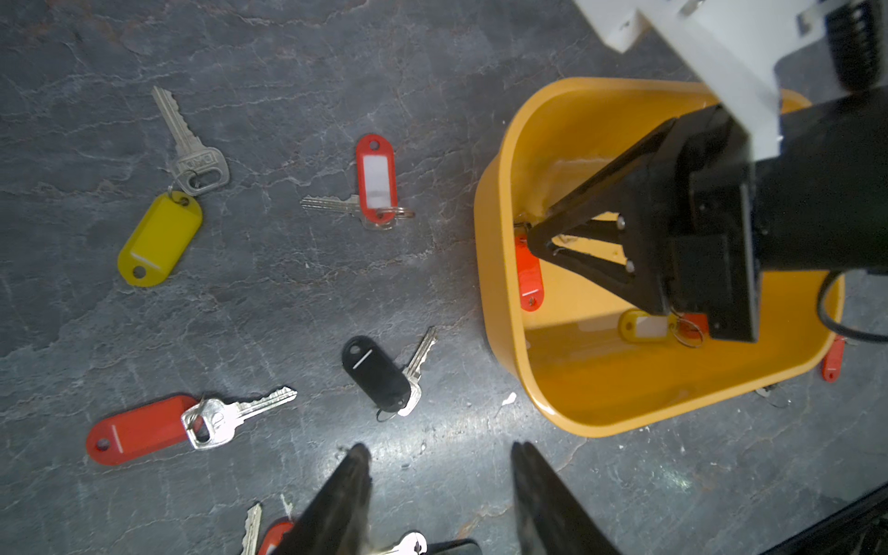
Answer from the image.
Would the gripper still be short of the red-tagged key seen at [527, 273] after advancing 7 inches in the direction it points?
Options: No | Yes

No

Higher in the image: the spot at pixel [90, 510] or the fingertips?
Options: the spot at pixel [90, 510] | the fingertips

the fingertips

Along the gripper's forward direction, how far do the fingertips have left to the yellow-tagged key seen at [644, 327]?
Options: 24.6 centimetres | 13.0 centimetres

13.0 centimetres

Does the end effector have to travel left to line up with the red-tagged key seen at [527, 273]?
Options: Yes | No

No

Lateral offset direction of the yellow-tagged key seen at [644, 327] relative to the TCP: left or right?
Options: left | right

right

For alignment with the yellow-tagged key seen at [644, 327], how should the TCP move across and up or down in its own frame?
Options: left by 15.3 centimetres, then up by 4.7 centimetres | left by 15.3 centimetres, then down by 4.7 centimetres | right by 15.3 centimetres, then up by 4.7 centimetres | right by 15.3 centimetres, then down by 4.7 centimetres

right by 15.3 centimetres, then down by 4.7 centimetres

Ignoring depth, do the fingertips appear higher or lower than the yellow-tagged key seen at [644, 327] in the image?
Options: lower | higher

lower

